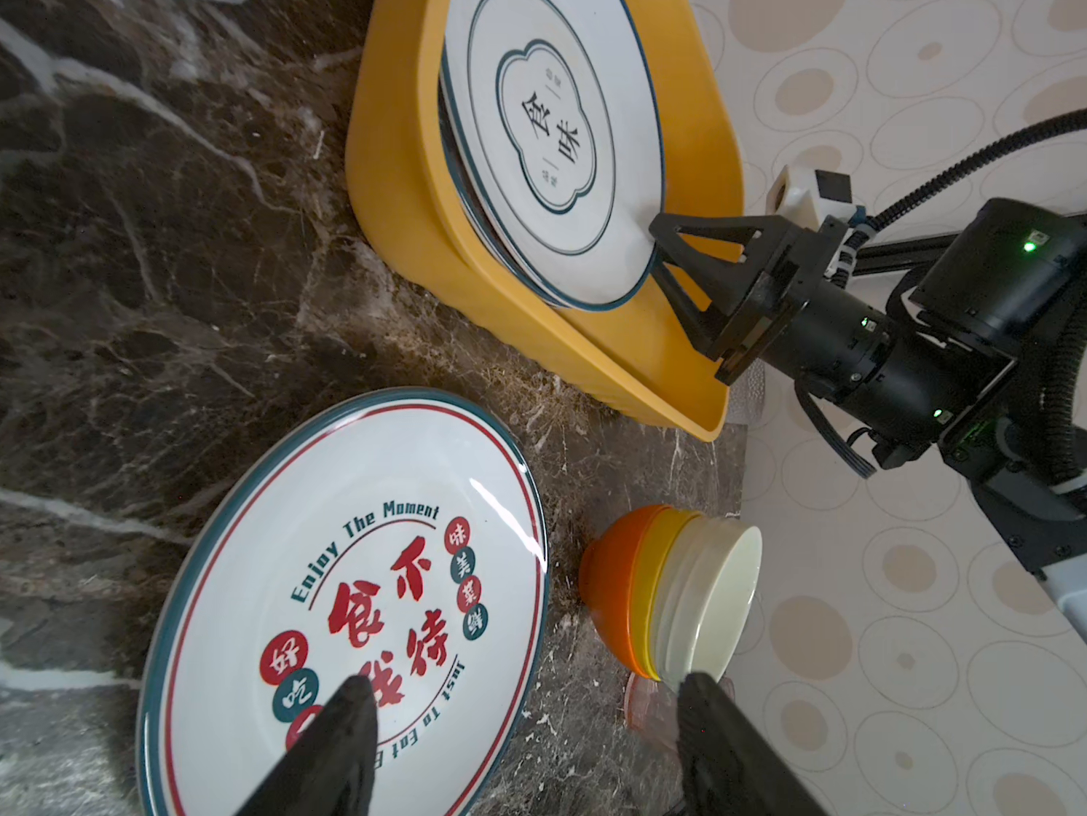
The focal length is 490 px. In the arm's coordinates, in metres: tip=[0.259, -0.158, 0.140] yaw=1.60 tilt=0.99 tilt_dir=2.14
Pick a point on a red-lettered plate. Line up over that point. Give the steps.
Red-lettered plate: at (368, 555)
Where the gripper would land: (243, 583)
Error right in the image ≈ 0.053 m
Error up in the image ≈ -0.004 m
Image right, in the arm's axes = (cos(yaw), sin(yaw)) = (cos(1.60), sin(1.60)) = (-0.029, 1.000)
Image up, in the arm's axes = (-sin(yaw), cos(yaw)) = (-1.000, -0.029)
Move = error right × image right + error up × image up = 0.053 × (-0.029, 1.000) + (-0.004) × (-1.000, -0.029) = (0.002, 0.053) m
Target = tip + move = (0.259, -0.158) + (0.002, 0.053) = (0.261, -0.105) m
Distance to move = √(0.002² + 0.053²) = 0.053 m
Lined up to begin with (within 0.02 m)? 0.053 ≥ 0.02, so no
